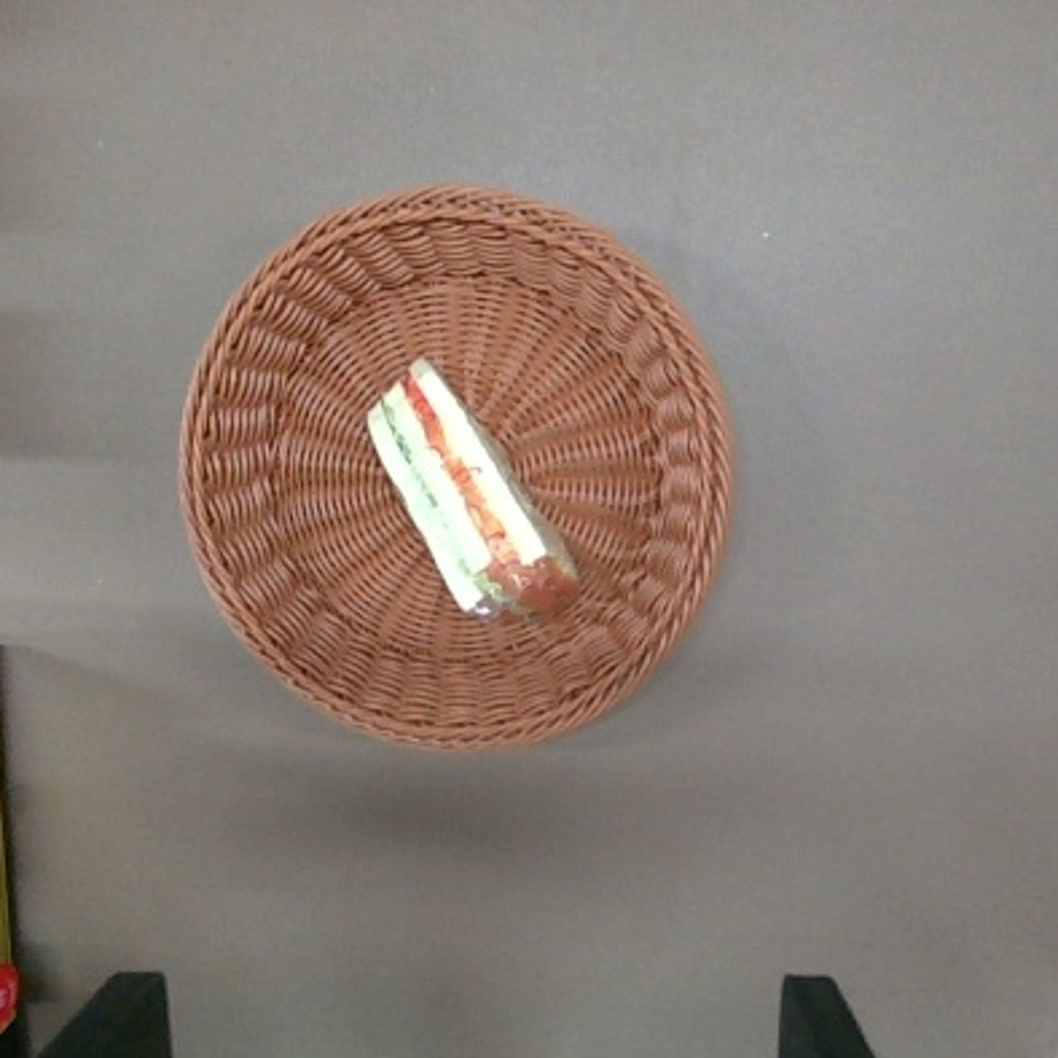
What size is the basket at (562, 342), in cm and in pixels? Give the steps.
Actual size ≈ 29.2 cm
Opposite edges: (455, 189), (455, 747)
Apparent size = 747 - 189 = 558 px
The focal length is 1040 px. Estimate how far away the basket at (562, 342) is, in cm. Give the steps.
Depth = focal length · actual size / apparent size = 1040 · 29.2 / 558 = 54.4 cm
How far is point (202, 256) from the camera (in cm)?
57.9
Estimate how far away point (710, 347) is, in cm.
57.9
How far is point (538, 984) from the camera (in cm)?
67.9
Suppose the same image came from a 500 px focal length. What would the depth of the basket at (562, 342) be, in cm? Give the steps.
Depth = focal length · actual size / apparent size = 500 · 29.2 / 558 = 26.2 cm
